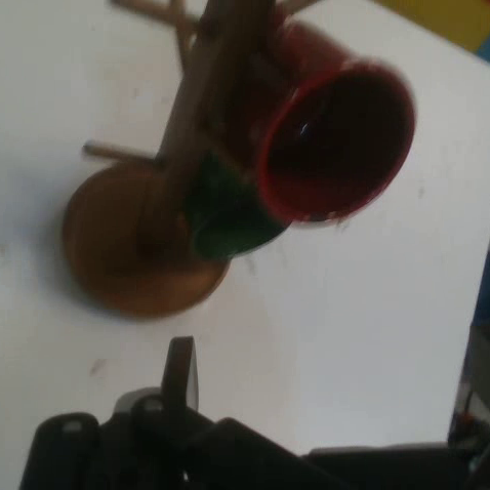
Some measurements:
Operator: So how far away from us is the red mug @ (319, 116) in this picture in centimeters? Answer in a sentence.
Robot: The z-distance from the camera to the red mug @ (319, 116) is 42.3 cm.
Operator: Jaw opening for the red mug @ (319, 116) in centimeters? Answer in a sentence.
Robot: The red mug @ (319, 116) is roughly 10.9 cm across.
